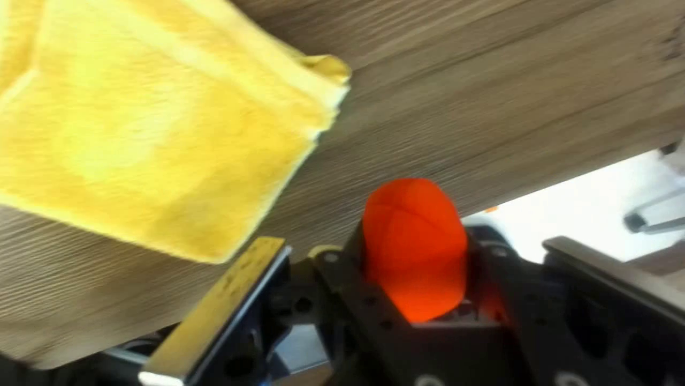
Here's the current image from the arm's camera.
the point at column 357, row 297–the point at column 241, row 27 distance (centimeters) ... 17.0
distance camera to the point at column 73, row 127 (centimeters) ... 23.5
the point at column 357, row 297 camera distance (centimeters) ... 9.9
